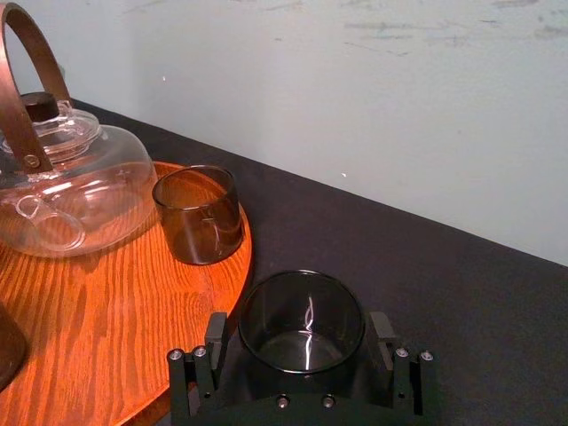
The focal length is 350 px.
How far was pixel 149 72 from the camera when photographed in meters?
0.50

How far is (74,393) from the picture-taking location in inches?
8.07

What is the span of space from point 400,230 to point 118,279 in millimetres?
248

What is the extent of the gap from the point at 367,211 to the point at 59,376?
28.1cm

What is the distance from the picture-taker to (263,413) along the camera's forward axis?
0.397ft

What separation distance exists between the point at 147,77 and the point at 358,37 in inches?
13.35

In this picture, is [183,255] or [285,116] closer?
[183,255]

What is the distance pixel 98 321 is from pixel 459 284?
10.59 inches

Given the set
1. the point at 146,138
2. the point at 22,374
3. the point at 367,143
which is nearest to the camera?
the point at 22,374

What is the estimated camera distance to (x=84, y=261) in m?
0.30

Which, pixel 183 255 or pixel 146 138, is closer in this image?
pixel 183 255

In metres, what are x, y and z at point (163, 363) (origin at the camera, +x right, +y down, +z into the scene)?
(-0.077, 0.091, 0.218)

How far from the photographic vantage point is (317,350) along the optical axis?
8.66 inches

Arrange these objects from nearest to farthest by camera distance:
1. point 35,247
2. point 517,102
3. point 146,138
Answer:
point 517,102
point 35,247
point 146,138

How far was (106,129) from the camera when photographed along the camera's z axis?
319mm

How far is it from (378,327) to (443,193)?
204 mm

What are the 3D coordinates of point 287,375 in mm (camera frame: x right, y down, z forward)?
(0, 72, 158)

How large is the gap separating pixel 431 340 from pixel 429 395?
101 millimetres

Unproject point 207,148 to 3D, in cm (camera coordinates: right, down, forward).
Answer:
(-10.8, -9.6, 48.0)

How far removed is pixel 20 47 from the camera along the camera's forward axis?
0.71 metres

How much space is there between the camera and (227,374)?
0.21 m

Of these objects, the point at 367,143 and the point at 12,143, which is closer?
the point at 12,143

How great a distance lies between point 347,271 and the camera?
28.4cm
